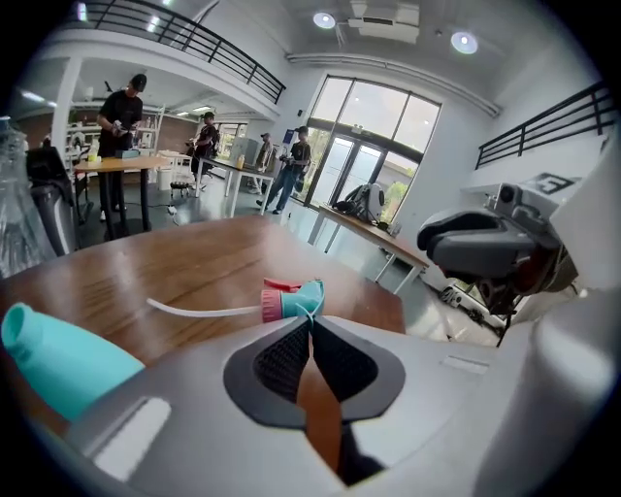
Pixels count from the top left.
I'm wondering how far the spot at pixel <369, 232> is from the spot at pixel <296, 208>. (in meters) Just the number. 3.23
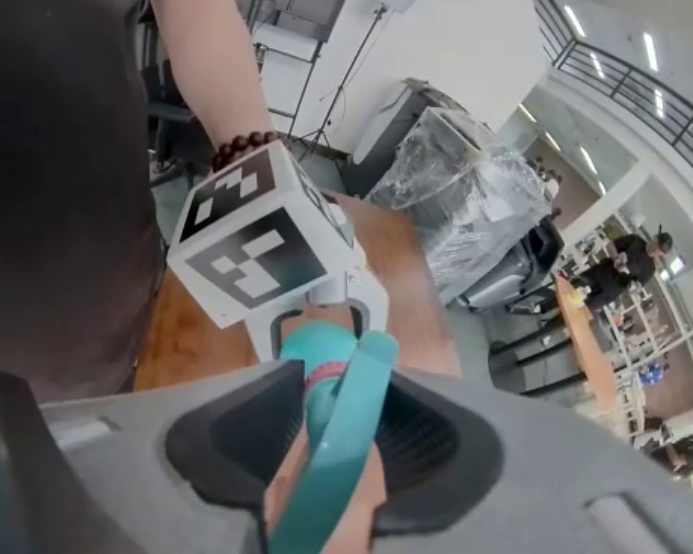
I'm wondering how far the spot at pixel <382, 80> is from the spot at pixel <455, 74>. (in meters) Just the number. 0.66
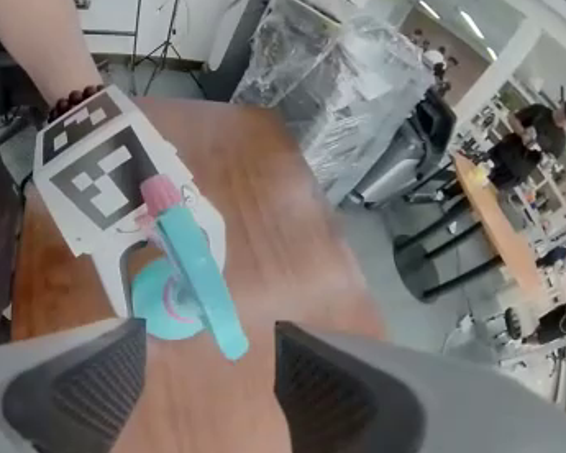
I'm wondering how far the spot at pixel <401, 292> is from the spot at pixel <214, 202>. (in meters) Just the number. 1.68
